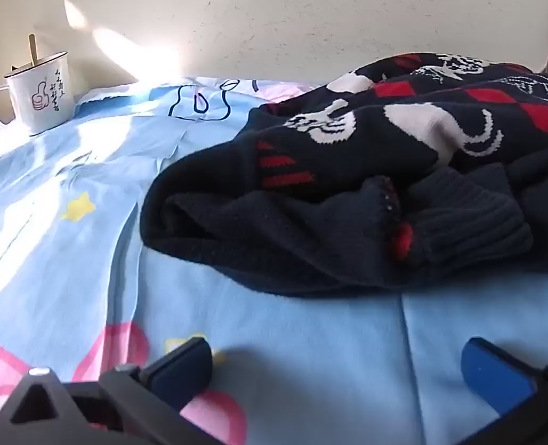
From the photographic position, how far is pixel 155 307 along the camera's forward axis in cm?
17.7

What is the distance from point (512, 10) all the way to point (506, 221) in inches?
15.11

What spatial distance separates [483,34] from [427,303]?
14.97 inches

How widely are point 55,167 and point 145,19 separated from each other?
0.238 meters

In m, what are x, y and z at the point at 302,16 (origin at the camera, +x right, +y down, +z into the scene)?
(0.024, -0.235, 0.410)

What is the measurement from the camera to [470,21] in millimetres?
373

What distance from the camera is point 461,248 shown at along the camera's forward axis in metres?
0.128

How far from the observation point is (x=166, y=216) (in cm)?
14.8

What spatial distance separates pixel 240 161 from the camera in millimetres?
154

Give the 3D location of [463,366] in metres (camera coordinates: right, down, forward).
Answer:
(0.067, 0.052, 0.125)

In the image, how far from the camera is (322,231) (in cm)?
14.1

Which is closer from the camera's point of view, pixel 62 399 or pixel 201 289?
pixel 62 399

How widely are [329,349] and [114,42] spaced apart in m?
0.476

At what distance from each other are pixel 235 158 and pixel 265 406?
9.3 centimetres

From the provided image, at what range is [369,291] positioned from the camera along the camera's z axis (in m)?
0.169

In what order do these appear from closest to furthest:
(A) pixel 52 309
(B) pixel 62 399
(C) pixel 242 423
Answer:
(B) pixel 62 399 → (C) pixel 242 423 → (A) pixel 52 309

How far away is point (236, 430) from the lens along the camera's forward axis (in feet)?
0.406

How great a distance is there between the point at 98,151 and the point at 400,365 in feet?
0.952

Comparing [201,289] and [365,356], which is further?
[201,289]

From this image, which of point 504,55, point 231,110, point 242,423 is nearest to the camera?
point 242,423

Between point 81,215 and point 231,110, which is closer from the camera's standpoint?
point 81,215

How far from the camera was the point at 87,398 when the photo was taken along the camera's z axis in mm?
84

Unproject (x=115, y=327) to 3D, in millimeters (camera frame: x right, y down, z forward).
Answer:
(-74, 46, 169)
